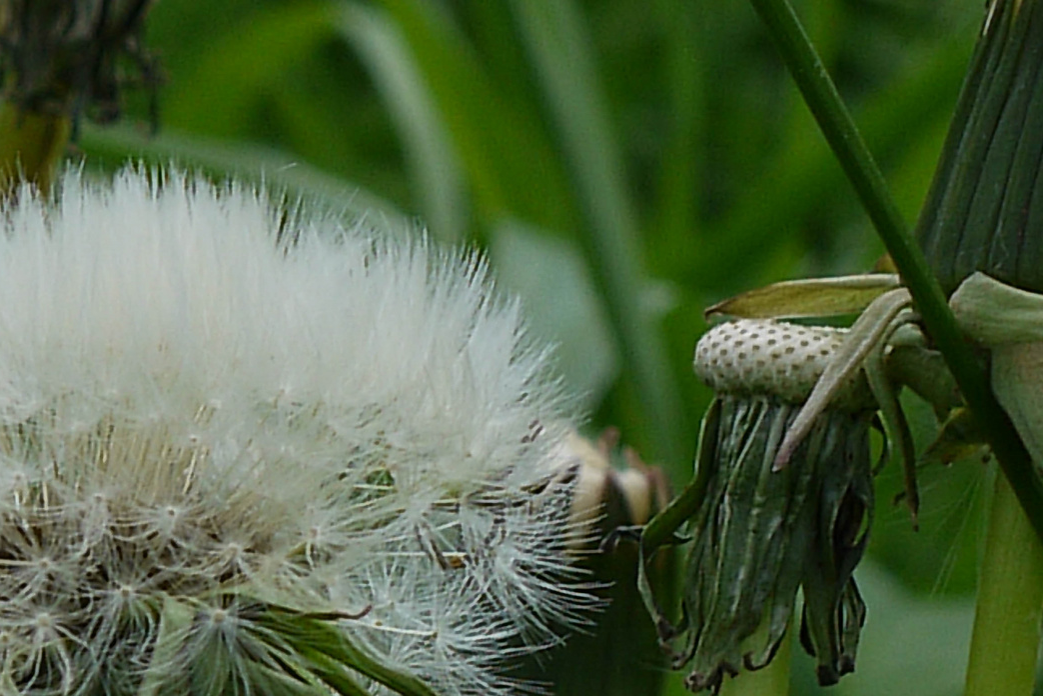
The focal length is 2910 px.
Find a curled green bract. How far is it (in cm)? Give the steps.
Position in the image: (767, 542)
Edge pixels: (715, 691), (799, 406)
Apparent size = √((799 − 715)² + (691 − 406)²) = 297 px
Actual size ≈ 1.2 cm
Distance = focal length × actual size / apparent size = 2910 × 1.2 / 297 = 11.8 cm
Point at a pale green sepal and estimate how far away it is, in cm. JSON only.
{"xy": [807, 298], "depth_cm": 11.8}
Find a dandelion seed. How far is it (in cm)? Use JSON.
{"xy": [55, 523], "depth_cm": 12.0}
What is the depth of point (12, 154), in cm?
16.7
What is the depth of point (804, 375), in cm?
11.3
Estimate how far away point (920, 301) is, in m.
0.109
